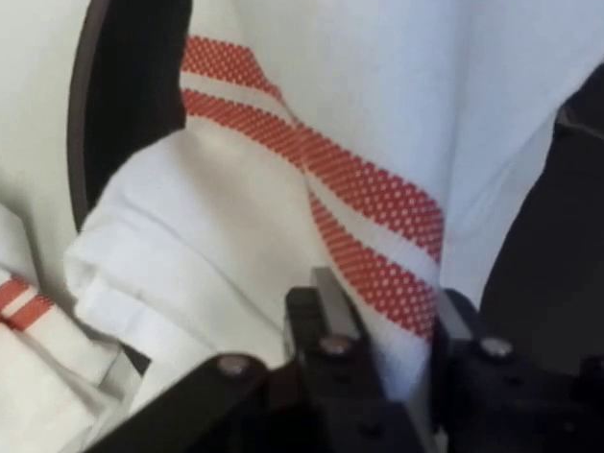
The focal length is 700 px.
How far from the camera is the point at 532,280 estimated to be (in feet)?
1.034

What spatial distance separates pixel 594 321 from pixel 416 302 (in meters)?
0.203

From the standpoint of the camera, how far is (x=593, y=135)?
295 millimetres

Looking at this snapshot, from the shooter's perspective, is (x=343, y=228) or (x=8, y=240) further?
(x=8, y=240)

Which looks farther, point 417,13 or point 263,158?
point 263,158

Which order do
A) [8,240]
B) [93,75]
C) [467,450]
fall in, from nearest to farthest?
[467,450] < [93,75] < [8,240]

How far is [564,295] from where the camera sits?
1.039 feet

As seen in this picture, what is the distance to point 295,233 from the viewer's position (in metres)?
0.179

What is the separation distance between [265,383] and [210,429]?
0.018 metres

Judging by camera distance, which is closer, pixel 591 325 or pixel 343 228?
pixel 343 228

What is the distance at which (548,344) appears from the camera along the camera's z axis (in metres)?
0.325

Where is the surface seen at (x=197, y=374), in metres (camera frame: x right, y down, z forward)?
(-0.018, 0.025, 0.116)

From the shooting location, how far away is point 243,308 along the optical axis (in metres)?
0.181

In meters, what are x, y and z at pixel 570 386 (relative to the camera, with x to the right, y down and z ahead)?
(0.047, 0.028, 0.129)

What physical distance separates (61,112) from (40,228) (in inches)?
2.36

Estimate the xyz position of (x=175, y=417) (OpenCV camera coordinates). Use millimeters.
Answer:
(-19, 29, 104)

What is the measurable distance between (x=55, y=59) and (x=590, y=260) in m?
0.251

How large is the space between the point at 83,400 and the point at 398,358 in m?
0.229

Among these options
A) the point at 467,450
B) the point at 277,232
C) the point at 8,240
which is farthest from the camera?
the point at 8,240

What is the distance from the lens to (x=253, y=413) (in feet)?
0.375

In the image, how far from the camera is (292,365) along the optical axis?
13.1 cm

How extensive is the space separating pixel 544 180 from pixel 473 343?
183 millimetres

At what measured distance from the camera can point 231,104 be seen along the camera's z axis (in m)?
0.181
